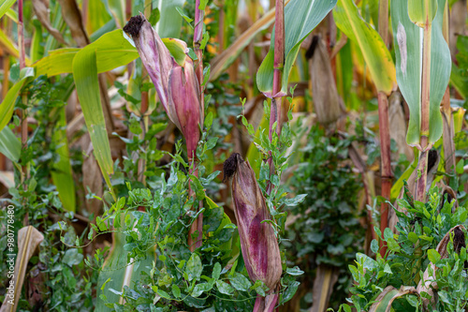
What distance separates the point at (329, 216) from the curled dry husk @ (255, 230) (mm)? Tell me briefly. Roughly 587 millimetres in a straight line.
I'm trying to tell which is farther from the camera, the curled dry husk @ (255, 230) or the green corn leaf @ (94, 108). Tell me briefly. The green corn leaf is further away.
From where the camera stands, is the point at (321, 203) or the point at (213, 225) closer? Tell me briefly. The nearer one is the point at (213, 225).
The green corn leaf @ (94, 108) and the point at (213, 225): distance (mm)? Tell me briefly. Approximately 382 millimetres.
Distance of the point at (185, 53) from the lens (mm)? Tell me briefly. Its depth is about 993 millimetres.
